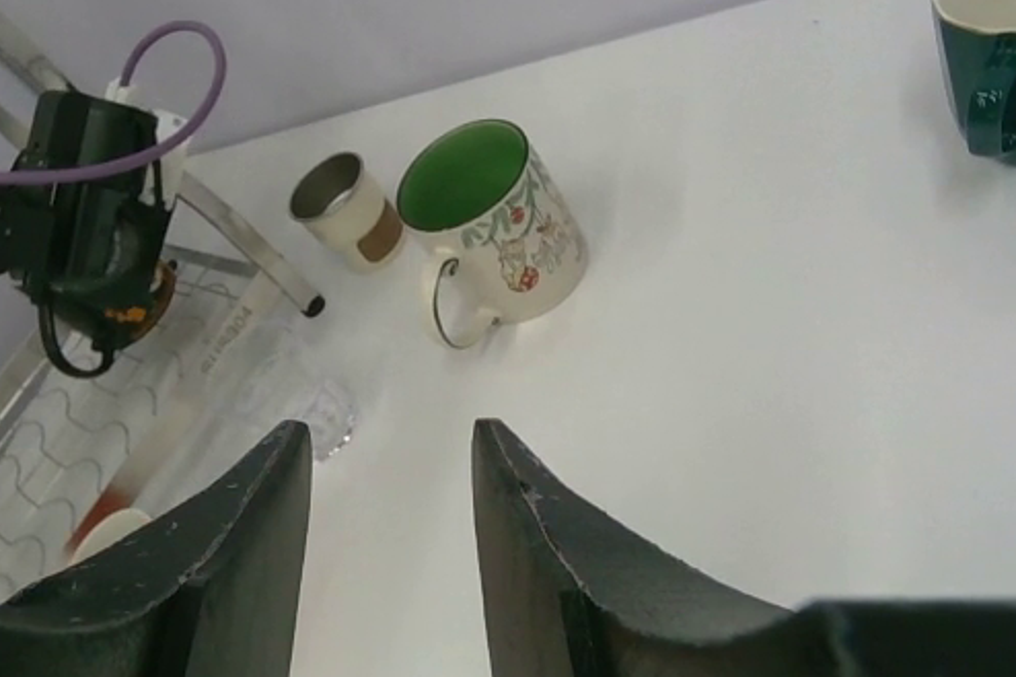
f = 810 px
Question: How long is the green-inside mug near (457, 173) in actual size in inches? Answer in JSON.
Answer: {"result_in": 5.6}

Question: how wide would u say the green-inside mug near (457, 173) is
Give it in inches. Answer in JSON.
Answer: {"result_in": 3.7}

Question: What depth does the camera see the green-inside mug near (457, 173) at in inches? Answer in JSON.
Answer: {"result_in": 23.1}

